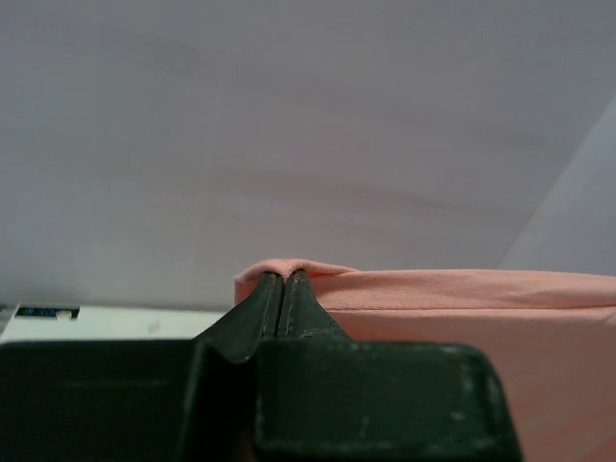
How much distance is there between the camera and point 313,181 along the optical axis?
771mm

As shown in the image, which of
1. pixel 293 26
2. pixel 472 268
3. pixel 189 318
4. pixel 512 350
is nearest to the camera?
pixel 512 350

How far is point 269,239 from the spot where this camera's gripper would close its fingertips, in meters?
0.68

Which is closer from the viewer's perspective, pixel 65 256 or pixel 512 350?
pixel 512 350

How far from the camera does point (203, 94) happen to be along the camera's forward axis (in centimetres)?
62.8

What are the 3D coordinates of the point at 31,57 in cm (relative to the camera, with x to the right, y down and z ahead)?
(-39.3, -25.9, 54.6)

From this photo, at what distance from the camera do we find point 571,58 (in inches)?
29.11

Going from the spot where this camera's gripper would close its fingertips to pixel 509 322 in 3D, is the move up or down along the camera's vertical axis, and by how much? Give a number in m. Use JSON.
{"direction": "down", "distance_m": 0.027}

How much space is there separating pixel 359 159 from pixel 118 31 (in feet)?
1.53

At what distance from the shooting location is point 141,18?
1.799 ft

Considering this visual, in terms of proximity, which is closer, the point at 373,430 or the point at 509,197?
the point at 373,430

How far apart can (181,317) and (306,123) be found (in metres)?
0.51

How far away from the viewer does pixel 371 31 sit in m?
0.63

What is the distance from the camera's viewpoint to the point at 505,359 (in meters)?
0.19

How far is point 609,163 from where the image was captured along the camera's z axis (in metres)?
0.82

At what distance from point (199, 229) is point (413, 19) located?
550mm

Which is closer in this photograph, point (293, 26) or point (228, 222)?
point (293, 26)

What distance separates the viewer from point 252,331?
0.09 meters

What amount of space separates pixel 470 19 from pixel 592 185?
0.49 m

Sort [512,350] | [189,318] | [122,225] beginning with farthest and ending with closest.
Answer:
[189,318], [122,225], [512,350]

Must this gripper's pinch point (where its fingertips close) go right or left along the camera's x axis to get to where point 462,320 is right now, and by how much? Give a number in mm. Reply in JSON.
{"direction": "right", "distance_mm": 83}

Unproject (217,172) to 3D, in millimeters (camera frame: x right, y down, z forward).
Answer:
(-158, -117, 713)

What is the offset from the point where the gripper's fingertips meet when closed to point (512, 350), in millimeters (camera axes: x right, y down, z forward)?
(114, 43, 42)

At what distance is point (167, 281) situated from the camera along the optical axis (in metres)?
0.83

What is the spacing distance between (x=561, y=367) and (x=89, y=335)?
80.3 cm

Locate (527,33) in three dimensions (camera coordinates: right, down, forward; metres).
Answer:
(0.419, -0.372, 0.689)

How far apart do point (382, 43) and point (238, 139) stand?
0.30 metres
